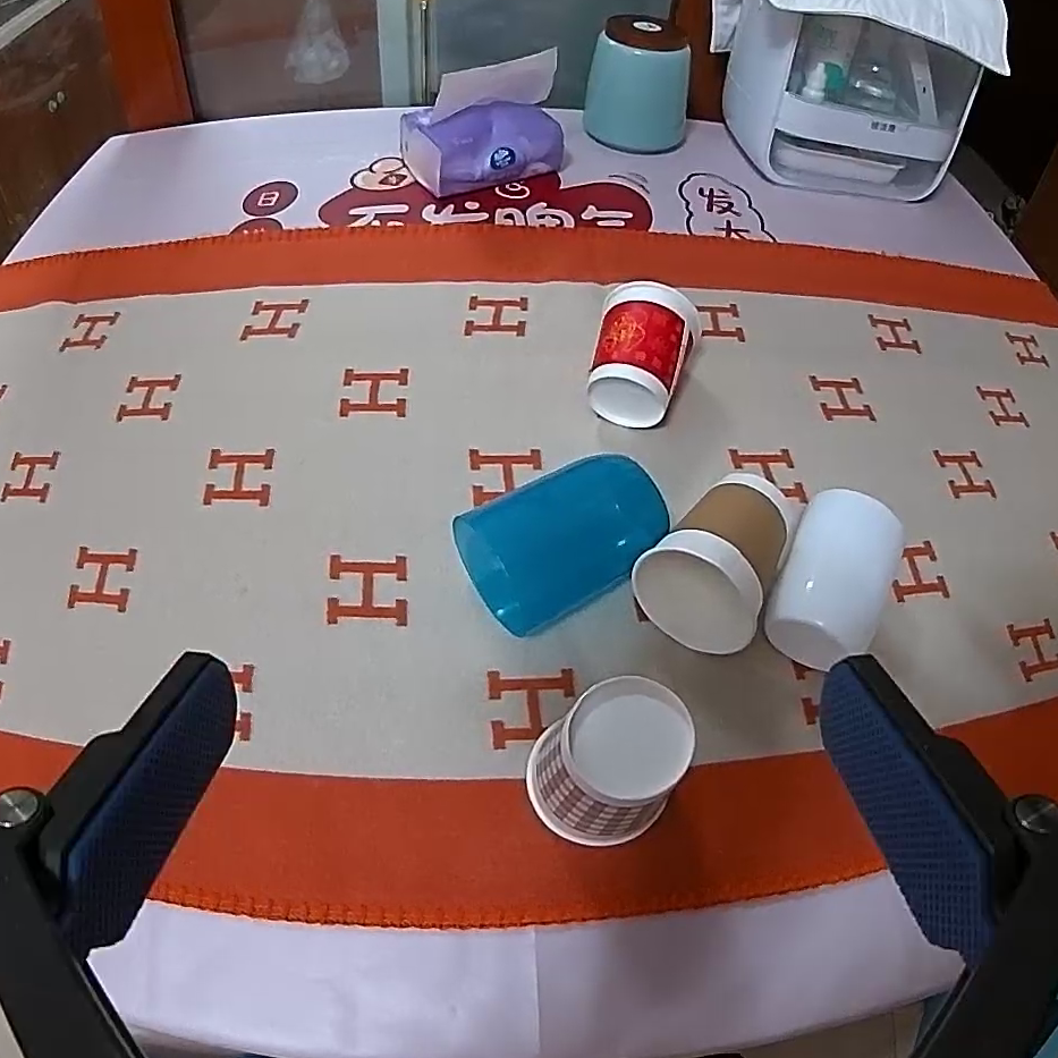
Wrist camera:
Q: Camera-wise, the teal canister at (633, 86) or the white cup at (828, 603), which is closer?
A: the white cup
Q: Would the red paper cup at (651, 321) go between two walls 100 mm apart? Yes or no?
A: yes
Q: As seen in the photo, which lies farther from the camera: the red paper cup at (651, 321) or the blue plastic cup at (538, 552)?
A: the red paper cup
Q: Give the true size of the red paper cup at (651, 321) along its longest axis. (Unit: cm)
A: 9.5 cm
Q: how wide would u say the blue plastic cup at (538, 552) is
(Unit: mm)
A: 69 mm
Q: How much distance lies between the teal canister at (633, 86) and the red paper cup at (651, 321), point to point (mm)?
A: 350 mm
